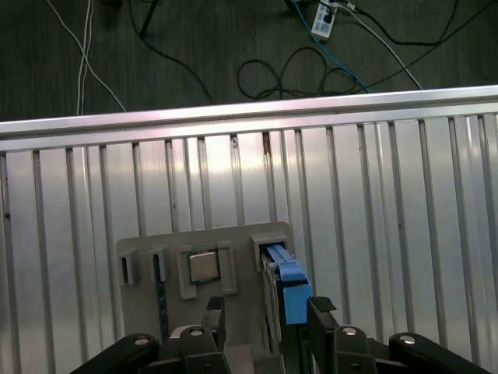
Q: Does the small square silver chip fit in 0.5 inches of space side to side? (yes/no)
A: No
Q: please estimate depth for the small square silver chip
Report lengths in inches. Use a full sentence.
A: The estimated depth of the small square silver chip from the camera is 14.1 inches.
